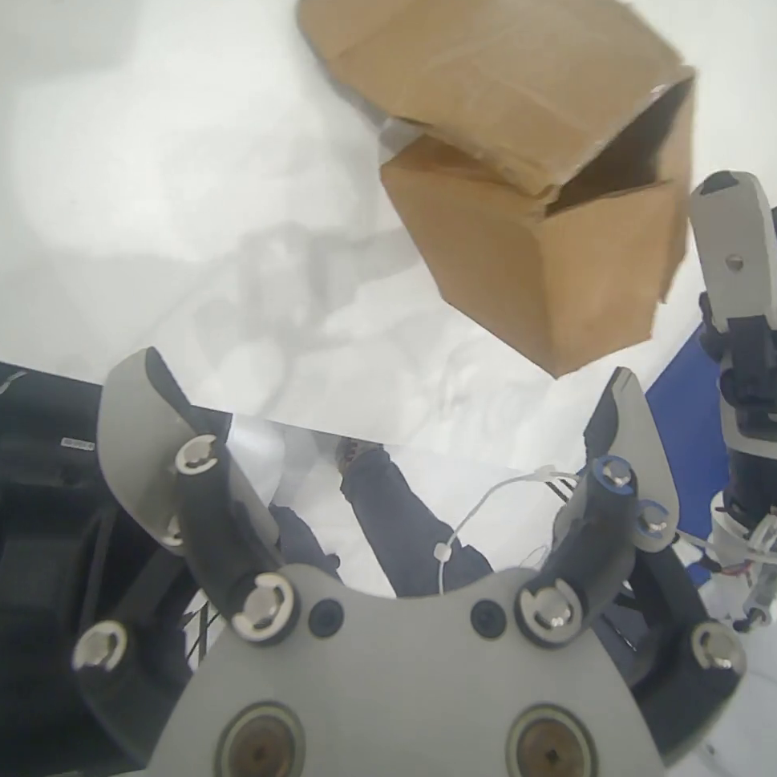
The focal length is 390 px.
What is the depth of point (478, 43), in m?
0.11
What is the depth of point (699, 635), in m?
0.07
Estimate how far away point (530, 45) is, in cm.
10.5
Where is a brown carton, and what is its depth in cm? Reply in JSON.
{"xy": [540, 199], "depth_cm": 9.7}
